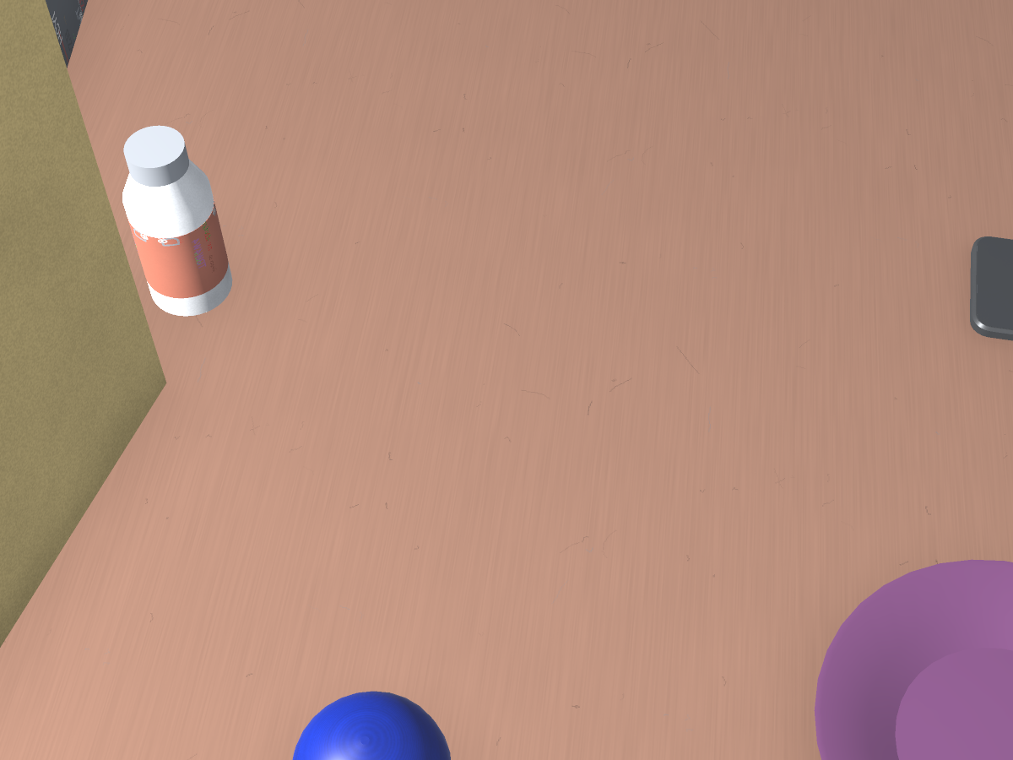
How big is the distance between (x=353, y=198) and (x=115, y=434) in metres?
0.21

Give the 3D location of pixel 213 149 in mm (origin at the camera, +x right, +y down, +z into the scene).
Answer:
(-174, -137, 884)

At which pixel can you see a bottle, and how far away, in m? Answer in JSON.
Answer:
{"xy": [175, 224], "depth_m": 0.750}

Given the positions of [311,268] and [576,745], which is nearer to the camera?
[576,745]

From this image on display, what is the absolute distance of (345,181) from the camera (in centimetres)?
86.8

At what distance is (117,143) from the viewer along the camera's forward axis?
0.89 metres

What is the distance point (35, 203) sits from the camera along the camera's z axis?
0.61m

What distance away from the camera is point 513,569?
2.333ft

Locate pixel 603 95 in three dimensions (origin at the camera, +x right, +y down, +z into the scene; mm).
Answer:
(59, -174, 910)

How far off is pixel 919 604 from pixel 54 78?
1.452 feet

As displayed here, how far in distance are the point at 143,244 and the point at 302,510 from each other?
164 mm

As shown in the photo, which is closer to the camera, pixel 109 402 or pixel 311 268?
pixel 109 402

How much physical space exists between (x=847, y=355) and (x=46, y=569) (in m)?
0.42

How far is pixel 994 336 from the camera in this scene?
791 millimetres

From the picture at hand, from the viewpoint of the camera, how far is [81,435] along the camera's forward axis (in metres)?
0.71

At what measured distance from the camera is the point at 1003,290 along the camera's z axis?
80.3cm

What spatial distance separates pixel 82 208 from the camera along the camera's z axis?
650 mm

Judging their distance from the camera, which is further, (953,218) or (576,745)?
(953,218)
